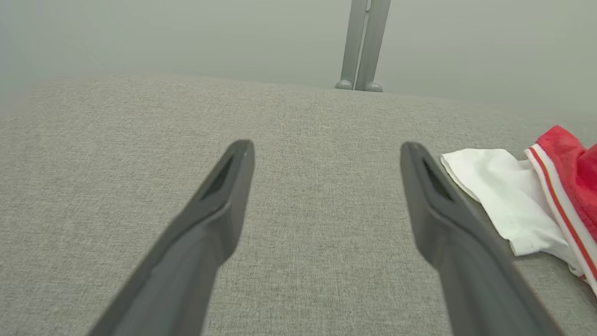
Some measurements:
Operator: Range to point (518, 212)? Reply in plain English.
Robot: Looks like 263 mm.
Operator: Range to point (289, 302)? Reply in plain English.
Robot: Looks like 221 mm.
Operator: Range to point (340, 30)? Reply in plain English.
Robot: Looks like 736 mm.
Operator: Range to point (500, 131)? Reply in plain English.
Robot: Looks like 400 mm.
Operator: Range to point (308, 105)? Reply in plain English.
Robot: Looks like 418 mm.
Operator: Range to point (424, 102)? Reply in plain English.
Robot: Looks like 451 mm.
